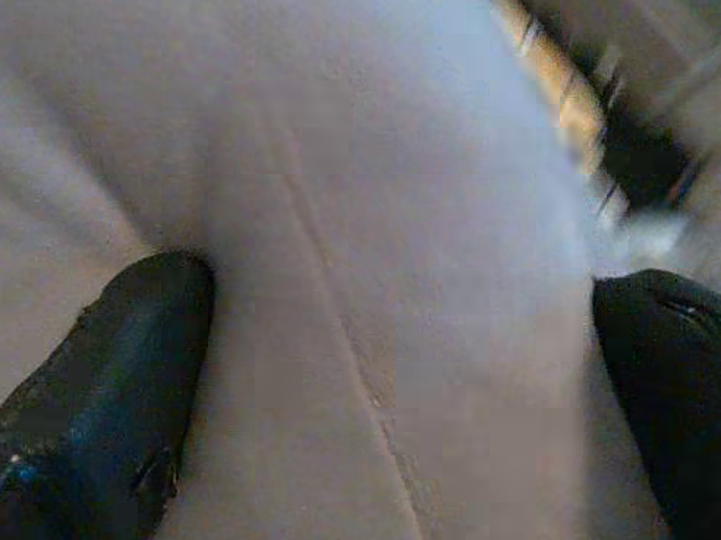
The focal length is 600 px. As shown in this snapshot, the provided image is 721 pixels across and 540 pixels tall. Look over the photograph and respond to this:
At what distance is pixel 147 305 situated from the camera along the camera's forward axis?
79 millimetres

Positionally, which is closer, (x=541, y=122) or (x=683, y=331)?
(x=683, y=331)

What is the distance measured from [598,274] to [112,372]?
7.4cm

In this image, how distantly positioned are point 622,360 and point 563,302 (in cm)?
1.2

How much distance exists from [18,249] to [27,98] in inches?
0.99

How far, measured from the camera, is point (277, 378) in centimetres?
8.6

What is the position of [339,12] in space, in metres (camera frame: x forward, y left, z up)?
(0.089, 0.003, 0.039)

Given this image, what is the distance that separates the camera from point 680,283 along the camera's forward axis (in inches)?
3.38

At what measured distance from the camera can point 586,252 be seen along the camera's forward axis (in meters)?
0.10

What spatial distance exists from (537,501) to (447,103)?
59mm

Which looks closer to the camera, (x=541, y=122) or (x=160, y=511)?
(x=160, y=511)

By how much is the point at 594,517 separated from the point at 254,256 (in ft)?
0.19

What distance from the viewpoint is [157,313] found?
3.06 inches

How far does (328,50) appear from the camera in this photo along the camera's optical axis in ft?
0.29

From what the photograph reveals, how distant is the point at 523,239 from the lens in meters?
0.09

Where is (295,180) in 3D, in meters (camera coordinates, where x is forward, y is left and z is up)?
(0.087, 0.010, 0.013)

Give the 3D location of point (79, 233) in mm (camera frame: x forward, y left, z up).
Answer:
(98, 46, 6)

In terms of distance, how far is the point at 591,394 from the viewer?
8.9 centimetres

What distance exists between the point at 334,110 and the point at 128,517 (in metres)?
0.06

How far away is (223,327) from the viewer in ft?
0.30

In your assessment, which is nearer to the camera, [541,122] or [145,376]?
[145,376]
